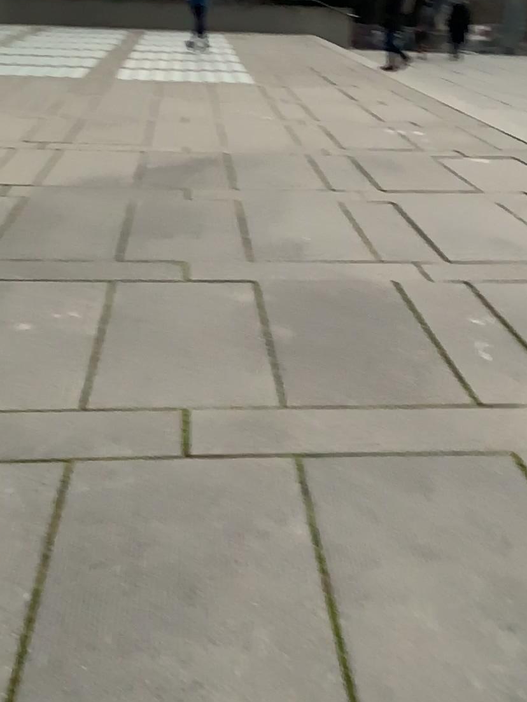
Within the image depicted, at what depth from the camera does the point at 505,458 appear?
3395 millimetres

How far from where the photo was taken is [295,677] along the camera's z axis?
2.30 meters

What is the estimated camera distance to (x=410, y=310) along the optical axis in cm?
477

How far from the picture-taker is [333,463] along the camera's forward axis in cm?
335

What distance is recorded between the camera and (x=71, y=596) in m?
2.58

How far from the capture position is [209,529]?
2.92 m

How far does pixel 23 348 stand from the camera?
166 inches

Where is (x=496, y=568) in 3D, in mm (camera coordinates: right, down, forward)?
(632, 591, 2748)

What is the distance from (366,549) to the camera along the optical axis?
9.30 ft

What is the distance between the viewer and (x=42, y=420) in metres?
3.59

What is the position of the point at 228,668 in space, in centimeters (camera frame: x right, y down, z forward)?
(-8, 72, 233)

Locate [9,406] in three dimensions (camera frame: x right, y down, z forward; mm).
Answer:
(-918, 199, 3693)
